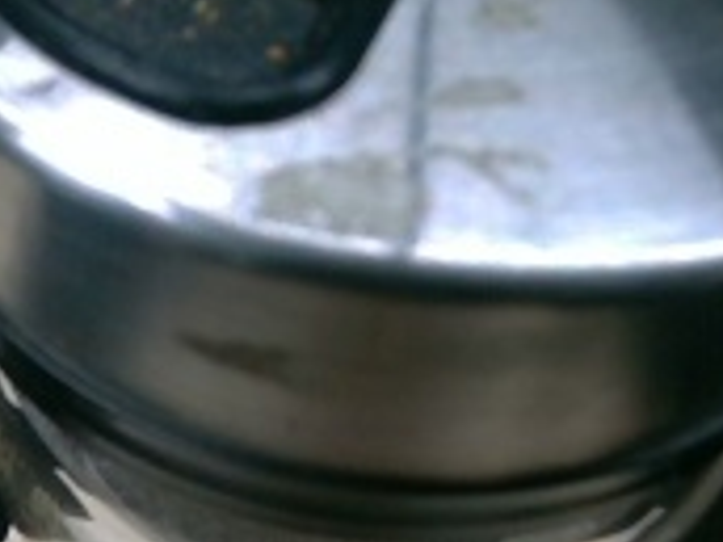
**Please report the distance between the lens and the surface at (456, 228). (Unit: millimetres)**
43 millimetres

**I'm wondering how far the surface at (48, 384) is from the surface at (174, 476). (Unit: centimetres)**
1.0 centimetres

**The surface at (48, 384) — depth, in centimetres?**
5.4 centimetres

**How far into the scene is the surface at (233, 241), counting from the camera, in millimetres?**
41 millimetres

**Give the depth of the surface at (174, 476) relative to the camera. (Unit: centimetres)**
5.5 centimetres

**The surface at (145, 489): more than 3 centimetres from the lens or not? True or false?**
true

